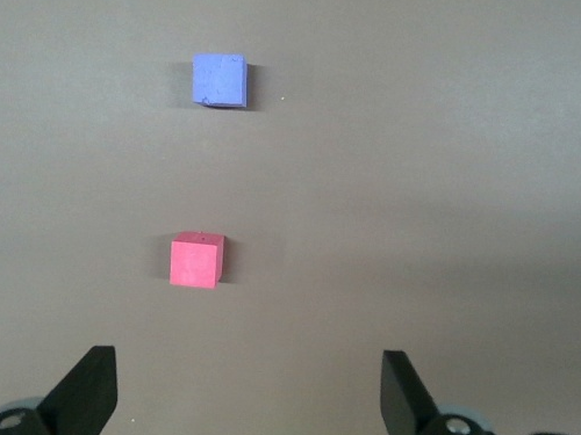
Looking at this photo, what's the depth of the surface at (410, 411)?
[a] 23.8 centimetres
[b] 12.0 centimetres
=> b
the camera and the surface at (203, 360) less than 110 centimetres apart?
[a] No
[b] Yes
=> b
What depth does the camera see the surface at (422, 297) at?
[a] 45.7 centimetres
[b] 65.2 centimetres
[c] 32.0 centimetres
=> b
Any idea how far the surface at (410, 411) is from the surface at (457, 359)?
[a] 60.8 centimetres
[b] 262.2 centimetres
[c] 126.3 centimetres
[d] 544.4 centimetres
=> a
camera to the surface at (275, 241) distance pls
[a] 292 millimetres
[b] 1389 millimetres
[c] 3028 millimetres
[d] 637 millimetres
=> d
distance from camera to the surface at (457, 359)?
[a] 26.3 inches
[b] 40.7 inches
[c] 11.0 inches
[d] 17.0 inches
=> a
